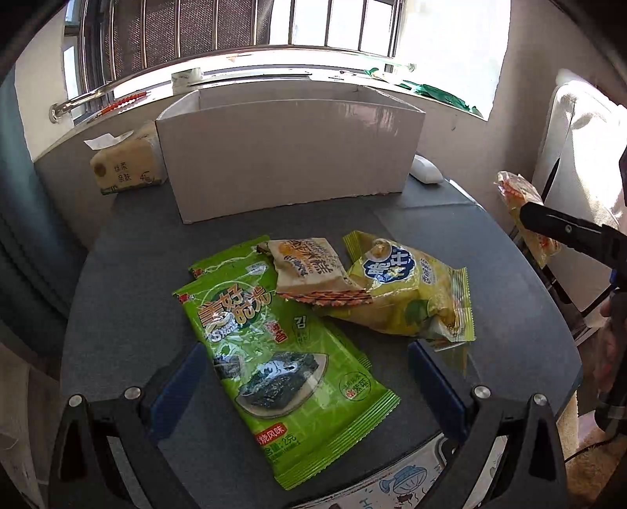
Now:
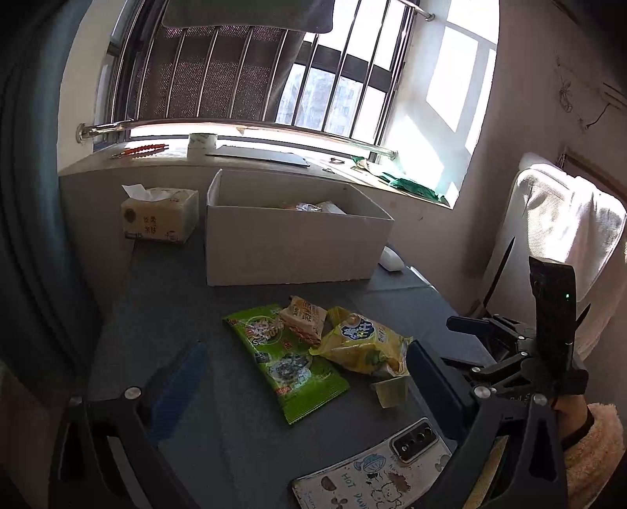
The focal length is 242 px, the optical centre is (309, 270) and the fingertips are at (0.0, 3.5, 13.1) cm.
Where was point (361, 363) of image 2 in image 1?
[399, 322]
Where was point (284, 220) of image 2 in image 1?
[268, 119]
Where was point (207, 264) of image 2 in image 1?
[176, 197]
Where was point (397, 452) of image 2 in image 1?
[445, 460]
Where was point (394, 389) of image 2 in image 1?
[449, 360]
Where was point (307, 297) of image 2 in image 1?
[311, 226]
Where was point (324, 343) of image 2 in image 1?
[337, 296]
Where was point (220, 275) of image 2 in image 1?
[197, 208]
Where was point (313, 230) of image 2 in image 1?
[314, 132]
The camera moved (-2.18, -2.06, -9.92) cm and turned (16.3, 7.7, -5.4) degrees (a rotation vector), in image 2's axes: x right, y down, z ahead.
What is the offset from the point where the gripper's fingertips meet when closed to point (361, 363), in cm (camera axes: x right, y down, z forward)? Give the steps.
Same point in image 1: (399, 322)
Lens distortion: too large to triangulate
Estimated depth ≈ 23.8 cm
Right of the camera ≈ 5.6 cm
Down from the camera ≈ 9.8 cm
From the fingertips = (right, down, depth) - fingertips = (5.6, 9.8, 23.8) - (0.0, 3.5, 13.1) = (5.6, 6.3, 10.7) cm
Would the fingertips close on that exact spot? no
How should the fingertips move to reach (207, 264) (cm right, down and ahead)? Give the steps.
Same point in image 1: (176, 197)
Lens distortion: too large to triangulate
Estimated depth ≈ 30.1 cm
Right of the camera ≈ -13.5 cm
Down from the camera ≈ -0.8 cm
From the fingertips = (right, down, depth) - fingertips = (-13.5, -0.8, 30.1) - (0.0, 3.5, 13.1) = (-13.5, -4.3, 17.0) cm
Would the fingertips close on that exact spot? no
